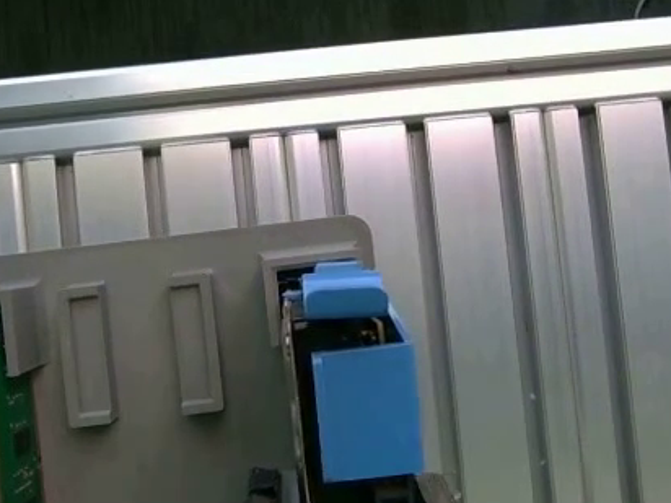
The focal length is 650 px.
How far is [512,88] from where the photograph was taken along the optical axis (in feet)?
0.97

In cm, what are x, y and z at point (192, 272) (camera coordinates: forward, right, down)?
(27.2, -6.1, 0.9)

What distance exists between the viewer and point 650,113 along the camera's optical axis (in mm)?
300

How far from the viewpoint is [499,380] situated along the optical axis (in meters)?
0.29

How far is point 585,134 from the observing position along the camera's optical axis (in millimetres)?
300

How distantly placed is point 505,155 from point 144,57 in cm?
94.4

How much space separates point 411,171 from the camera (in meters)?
0.29

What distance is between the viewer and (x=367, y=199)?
0.29 m

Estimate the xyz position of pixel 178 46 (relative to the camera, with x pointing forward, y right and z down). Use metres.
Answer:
(1.098, -0.275, -0.359)

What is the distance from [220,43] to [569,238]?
935 mm

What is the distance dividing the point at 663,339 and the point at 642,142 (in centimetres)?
9.0

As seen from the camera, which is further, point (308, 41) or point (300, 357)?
point (308, 41)

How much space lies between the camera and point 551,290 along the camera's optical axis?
0.974ft

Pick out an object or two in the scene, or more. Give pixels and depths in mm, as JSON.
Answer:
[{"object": "green memory stick", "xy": [12, 441], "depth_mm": 255}, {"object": "holder plate", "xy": [124, 474], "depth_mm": 276}]

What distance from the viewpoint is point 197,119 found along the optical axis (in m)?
0.28

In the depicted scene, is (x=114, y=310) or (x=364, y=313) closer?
(x=364, y=313)

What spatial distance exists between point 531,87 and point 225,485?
0.734ft

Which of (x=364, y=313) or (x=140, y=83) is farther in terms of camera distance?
(x=140, y=83)
